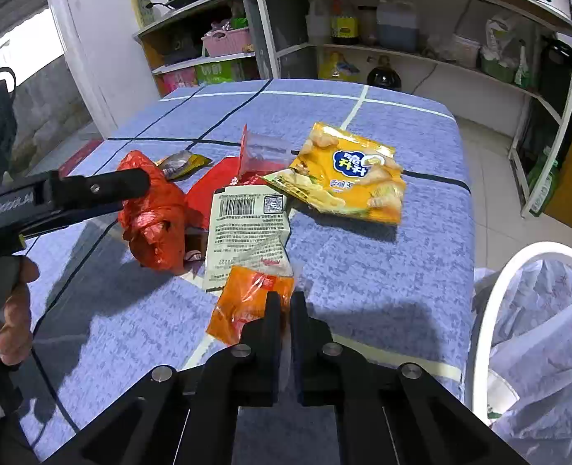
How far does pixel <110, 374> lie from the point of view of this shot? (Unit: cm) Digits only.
12.1
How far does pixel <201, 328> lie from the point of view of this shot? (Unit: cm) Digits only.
14.0
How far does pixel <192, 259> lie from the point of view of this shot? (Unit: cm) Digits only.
17.3
